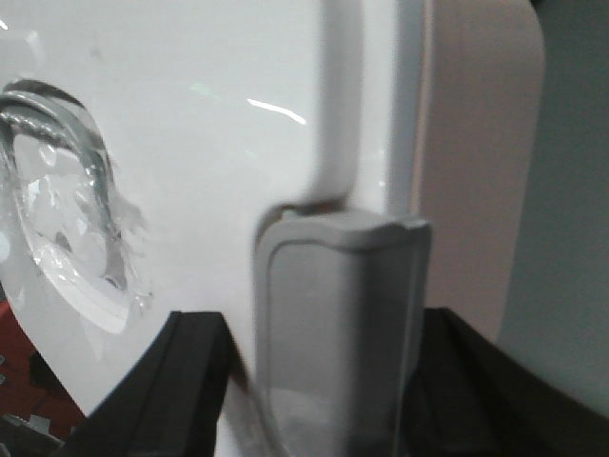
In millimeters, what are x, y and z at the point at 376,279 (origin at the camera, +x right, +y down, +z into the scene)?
(11, 11, 75)

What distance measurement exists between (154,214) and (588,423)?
0.105 m

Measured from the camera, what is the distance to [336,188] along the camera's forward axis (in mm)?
85

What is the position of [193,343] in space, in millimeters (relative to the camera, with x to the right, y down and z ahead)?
(-22, 26, 92)

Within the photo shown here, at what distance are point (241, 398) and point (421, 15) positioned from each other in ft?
0.287

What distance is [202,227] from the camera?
11.2 centimetres

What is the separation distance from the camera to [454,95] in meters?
0.085

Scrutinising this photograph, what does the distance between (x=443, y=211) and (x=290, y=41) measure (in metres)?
0.045

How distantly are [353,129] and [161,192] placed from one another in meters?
0.061

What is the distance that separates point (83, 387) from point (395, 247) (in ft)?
0.645

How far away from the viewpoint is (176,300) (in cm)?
13.0

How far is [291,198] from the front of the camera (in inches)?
3.45

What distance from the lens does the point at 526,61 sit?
98mm

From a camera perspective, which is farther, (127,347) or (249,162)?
(127,347)

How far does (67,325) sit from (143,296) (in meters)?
0.086

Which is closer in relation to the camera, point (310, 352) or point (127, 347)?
point (310, 352)

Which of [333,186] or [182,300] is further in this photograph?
[182,300]

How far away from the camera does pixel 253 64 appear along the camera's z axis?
8.6cm

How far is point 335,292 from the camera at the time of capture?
0.077 m

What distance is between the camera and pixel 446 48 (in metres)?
0.081

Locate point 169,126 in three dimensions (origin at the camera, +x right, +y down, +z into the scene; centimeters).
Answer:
(-3.1, -2.0, 10.9)
